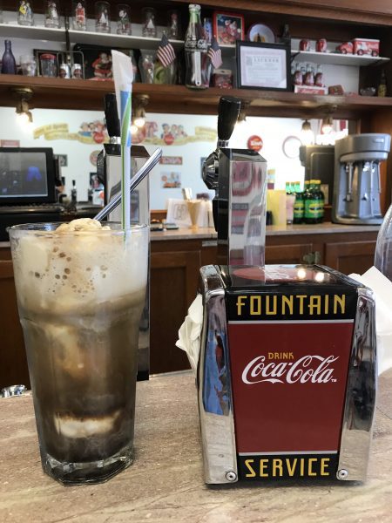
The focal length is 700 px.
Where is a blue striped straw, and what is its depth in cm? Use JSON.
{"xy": [125, 125], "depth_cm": 49.1}
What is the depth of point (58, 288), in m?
0.503
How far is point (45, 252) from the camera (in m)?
0.500
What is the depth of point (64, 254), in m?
0.498
